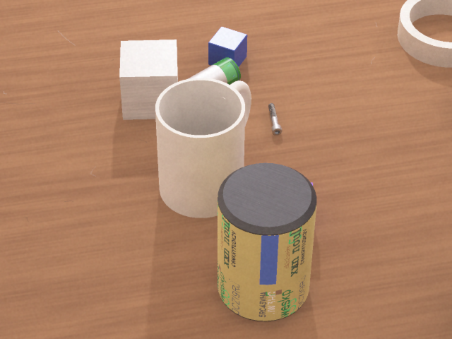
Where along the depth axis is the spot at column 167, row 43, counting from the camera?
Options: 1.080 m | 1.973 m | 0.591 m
1.080 m
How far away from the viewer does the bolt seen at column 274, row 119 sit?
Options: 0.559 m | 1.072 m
1.072 m
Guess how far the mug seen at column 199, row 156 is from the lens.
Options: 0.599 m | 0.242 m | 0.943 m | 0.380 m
0.943 m
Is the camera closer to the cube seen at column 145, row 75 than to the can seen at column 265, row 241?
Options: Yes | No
No
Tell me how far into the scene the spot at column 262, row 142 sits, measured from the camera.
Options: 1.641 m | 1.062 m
1.062 m
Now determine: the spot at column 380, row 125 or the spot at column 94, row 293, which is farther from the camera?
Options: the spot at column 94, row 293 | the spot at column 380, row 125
the spot at column 380, row 125
